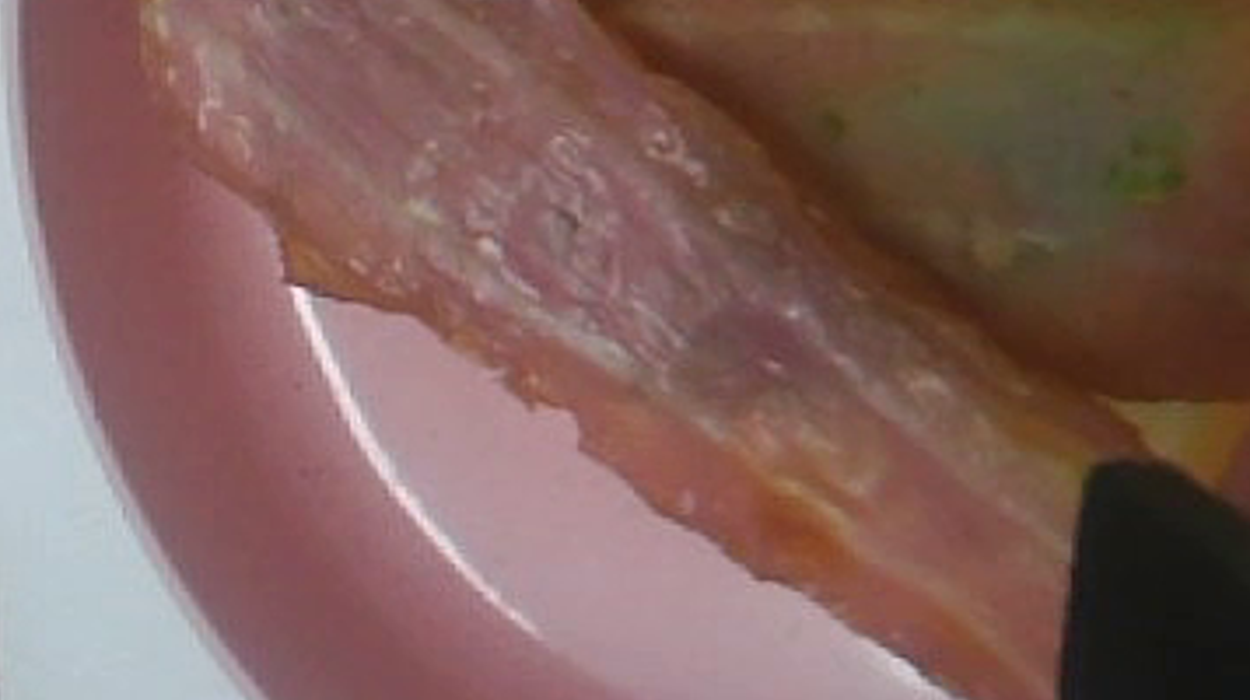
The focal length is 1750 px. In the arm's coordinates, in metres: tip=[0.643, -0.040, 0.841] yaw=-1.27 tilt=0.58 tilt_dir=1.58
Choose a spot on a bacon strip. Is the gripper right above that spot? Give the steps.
Bacon strip: pixel (460, 155)
Where the gripper would land: (825, 370)
Error right in the image ≈ -0.044 m
Error up in the image ≈ 0.017 m
Image right, in the arm's axes = (cos(yaw), sin(yaw)) = (cos(-1.27), sin(-1.27)) = (0.296, -0.955)
Image up, in the arm's axes = (-sin(yaw), cos(yaw)) = (0.955, 0.296)
Move = error right × image right + error up × image up = -0.044 × (0.296, -0.955) + 0.017 × (0.955, 0.296) = (0.003, 0.047) m
Goal = tip + move = (0.643, -0.040) + (0.003, 0.047) = (0.646, 0.007) m
Distance to move = √(0.003² + 0.047²) = 0.047 m
Lined up (within 0.02 m)? 0.047 ≥ 0.02, so no
